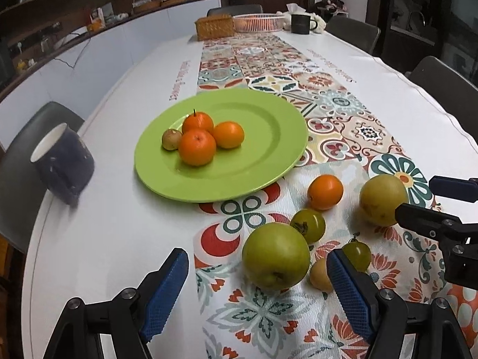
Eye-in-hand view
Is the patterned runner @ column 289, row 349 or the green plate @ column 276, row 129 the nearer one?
the patterned runner
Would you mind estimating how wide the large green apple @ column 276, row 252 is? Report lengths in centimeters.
approx. 4.5cm
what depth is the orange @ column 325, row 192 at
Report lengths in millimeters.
approx. 181mm
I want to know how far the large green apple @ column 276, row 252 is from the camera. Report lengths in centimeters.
approx. 13.0cm
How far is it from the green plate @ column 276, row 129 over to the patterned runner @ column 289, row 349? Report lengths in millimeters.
approx. 239mm
